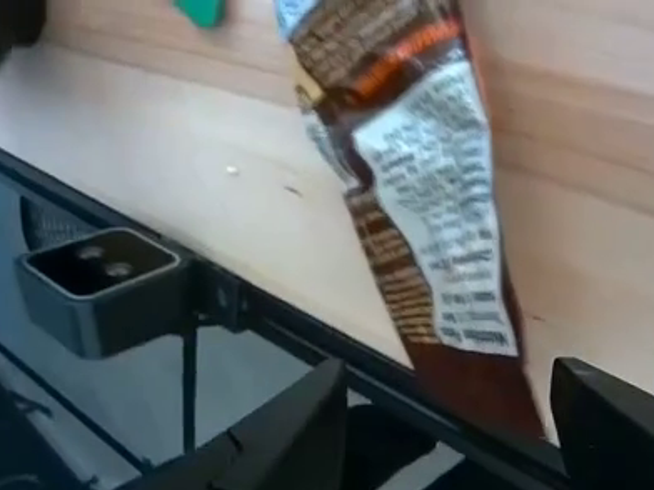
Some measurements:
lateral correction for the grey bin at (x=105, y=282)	left
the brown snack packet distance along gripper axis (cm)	3.3
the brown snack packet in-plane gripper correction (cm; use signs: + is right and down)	-1.6, -5.6
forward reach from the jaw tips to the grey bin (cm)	8.6
